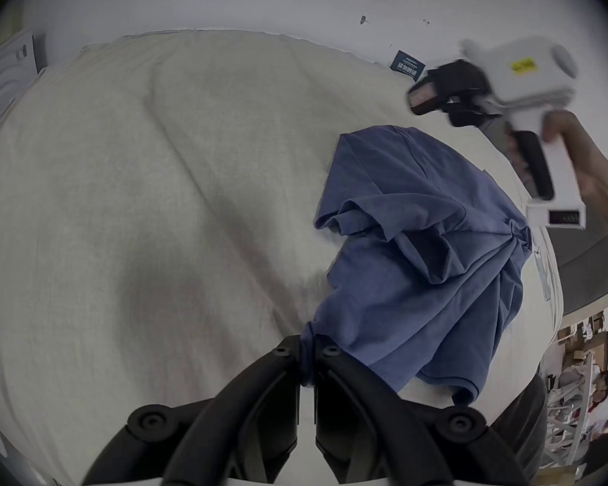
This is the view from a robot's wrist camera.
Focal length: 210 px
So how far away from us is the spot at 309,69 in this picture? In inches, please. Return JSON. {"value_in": 12.6}
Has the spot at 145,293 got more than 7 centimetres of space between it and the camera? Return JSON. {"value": true}
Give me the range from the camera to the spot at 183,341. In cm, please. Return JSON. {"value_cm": 10.0}
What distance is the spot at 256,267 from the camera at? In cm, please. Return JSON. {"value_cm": 13.4}
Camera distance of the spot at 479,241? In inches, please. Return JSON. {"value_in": 6.5}
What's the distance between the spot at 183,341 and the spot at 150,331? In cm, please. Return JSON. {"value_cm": 2.1}
